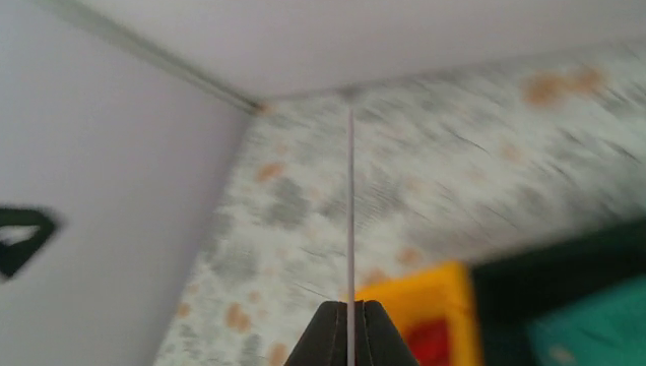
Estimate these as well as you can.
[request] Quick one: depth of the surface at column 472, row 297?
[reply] Approx. 29.1 centimeters
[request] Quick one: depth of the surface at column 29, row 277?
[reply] Approx. 73.6 centimeters
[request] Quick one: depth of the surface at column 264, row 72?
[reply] Approx. 74.0 centimeters
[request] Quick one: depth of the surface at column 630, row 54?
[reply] Approx. 34.2 centimeters
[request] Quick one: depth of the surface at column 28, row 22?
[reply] Approx. 70.2 centimeters
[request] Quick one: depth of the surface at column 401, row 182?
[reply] Approx. 49.6 centimeters
